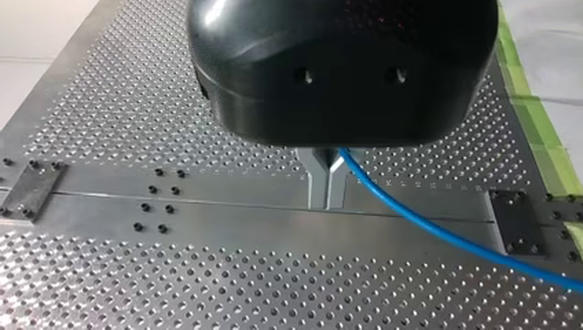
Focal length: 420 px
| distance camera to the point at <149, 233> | 51.2 cm |
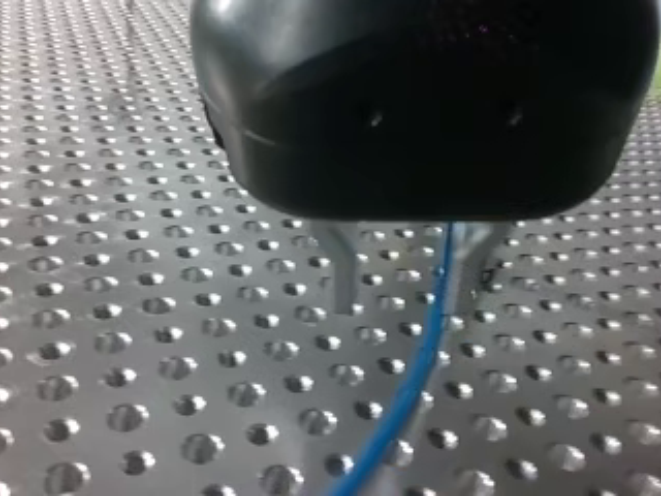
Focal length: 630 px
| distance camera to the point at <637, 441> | 16.3 cm |
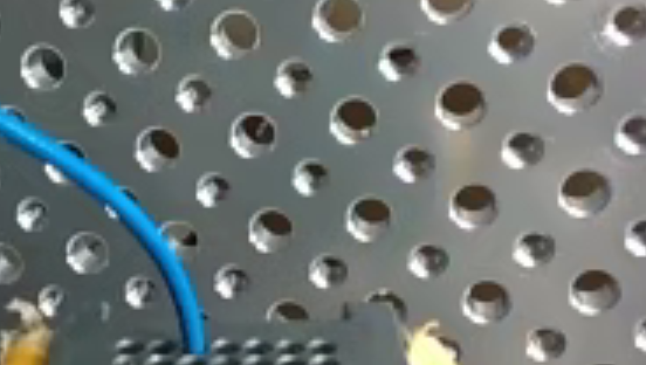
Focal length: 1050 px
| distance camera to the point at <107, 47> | 20.7 cm |
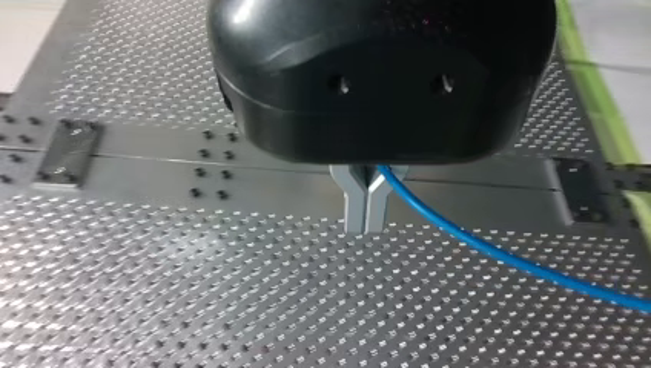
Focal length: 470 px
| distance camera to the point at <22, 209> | 51.0 cm |
